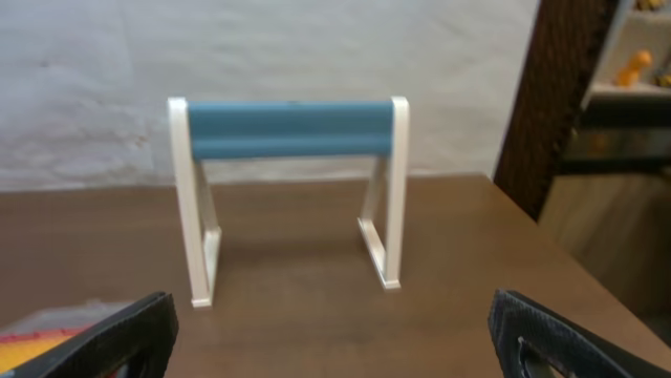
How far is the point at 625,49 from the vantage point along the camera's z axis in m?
1.299

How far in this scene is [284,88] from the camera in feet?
2.289

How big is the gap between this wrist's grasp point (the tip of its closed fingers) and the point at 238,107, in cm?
36.5

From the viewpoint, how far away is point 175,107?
404mm

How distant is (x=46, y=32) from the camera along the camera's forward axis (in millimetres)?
578

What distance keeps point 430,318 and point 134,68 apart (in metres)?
0.667

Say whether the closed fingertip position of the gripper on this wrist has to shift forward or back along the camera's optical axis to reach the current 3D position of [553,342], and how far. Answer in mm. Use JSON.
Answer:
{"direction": "back", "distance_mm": 24}

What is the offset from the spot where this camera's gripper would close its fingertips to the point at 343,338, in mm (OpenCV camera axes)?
(13, 170, 366)

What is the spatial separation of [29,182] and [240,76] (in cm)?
48.8

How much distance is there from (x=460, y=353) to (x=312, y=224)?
0.337 meters

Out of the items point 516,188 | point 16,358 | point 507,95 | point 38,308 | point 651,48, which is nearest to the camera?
point 16,358

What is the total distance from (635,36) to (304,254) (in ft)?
5.006

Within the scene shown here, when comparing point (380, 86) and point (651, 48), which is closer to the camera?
point (380, 86)

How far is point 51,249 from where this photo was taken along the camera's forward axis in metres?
0.572

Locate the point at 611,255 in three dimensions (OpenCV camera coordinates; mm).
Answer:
(989, 229, 1209)

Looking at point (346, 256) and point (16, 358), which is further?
point (346, 256)

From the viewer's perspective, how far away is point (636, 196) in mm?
1076

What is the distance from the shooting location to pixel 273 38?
0.647 meters

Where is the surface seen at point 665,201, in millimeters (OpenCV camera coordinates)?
(1074, 32, 1104)

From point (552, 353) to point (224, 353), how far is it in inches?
17.49

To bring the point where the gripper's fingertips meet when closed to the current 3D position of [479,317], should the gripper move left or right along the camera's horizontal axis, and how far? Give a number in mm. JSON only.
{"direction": "right", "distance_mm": 216}

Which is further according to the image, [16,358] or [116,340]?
[16,358]

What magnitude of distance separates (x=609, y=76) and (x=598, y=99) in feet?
0.933

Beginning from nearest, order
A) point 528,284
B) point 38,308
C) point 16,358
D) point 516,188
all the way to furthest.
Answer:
point 16,358
point 38,308
point 528,284
point 516,188

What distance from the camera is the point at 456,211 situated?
0.735 metres

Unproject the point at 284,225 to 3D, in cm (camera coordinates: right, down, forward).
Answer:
(-9.4, 6.6, 66.2)

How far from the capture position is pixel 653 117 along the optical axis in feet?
3.789
